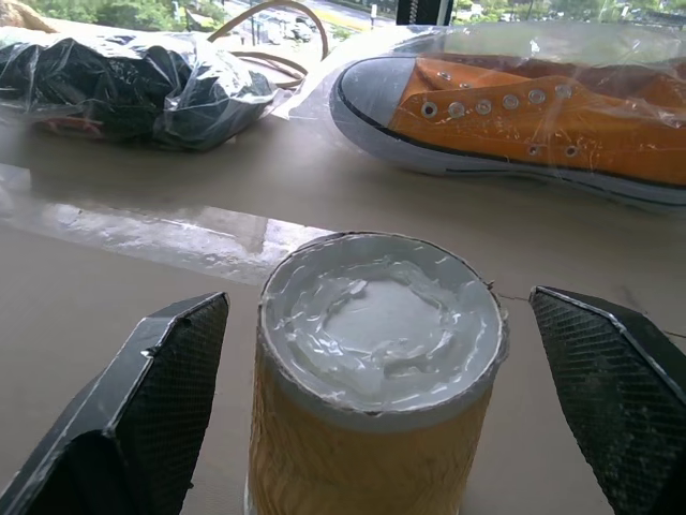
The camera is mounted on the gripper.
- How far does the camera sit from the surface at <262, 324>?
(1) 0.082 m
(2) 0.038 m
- (1) 0.082 m
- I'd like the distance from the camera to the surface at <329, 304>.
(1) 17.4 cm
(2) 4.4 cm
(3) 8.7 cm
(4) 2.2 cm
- (3) 8.7 cm
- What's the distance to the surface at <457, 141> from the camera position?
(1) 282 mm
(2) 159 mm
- (1) 282 mm
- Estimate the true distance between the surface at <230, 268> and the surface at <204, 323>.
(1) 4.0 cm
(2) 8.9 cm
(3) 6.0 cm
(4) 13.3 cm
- (4) 13.3 cm
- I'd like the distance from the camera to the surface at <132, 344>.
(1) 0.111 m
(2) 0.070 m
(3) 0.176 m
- (2) 0.070 m
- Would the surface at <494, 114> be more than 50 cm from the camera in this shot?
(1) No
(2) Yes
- (1) No
